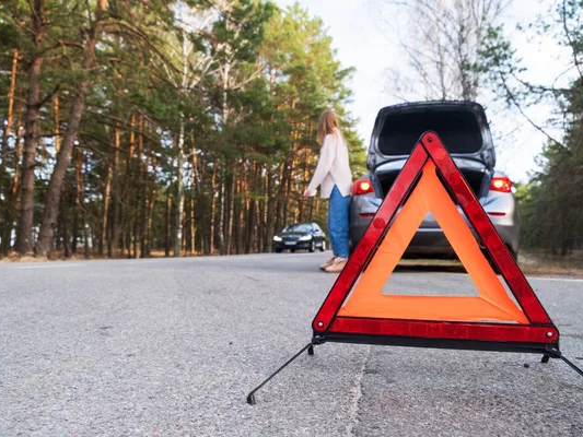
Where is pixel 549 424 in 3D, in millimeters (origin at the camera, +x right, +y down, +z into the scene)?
(922, 737, 1685)

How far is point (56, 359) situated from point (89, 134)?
16.9m

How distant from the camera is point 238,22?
16.8 metres

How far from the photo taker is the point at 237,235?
35.3 metres

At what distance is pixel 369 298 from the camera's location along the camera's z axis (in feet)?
7.01

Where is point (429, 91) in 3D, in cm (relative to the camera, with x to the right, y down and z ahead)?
(504, -466, 1733)

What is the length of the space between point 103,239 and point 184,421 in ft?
109

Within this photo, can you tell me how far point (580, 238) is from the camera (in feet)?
93.9

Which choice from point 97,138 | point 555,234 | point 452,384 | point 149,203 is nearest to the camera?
point 452,384

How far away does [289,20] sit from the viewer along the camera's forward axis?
31556 mm

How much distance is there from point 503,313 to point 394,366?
0.66m

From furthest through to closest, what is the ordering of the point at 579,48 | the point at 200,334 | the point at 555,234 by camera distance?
the point at 555,234
the point at 579,48
the point at 200,334

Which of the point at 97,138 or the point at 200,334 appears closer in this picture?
the point at 200,334

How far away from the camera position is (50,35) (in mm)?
15744

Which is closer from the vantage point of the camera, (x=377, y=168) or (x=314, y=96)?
(x=377, y=168)

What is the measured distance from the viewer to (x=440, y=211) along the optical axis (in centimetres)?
214

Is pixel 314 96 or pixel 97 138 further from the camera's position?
pixel 314 96

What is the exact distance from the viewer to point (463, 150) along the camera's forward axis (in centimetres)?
681

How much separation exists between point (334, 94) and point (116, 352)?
34.6m

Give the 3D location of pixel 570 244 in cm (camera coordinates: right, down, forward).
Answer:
(1942, 179, 3281)

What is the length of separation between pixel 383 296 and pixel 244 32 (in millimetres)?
16243

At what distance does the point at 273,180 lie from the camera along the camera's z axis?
37628 mm

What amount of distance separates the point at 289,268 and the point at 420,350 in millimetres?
5772
